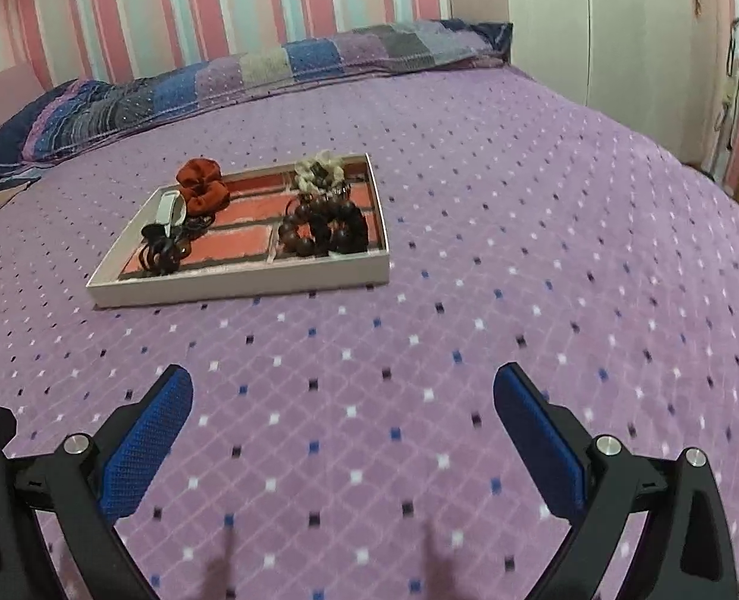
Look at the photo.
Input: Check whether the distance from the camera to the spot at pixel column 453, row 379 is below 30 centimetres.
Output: yes
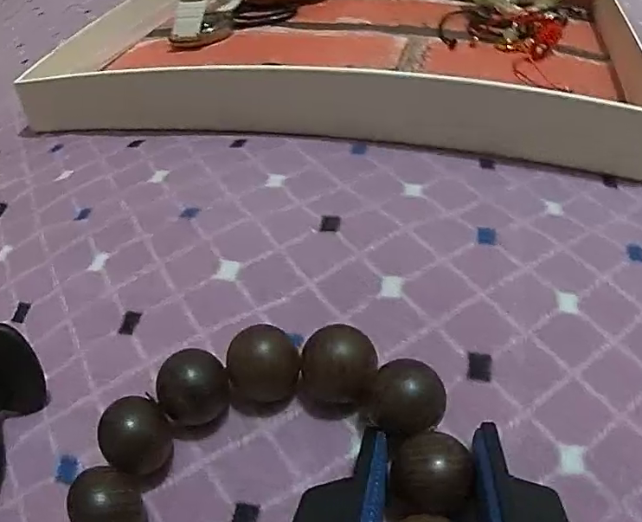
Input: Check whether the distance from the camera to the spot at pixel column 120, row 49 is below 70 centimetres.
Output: yes
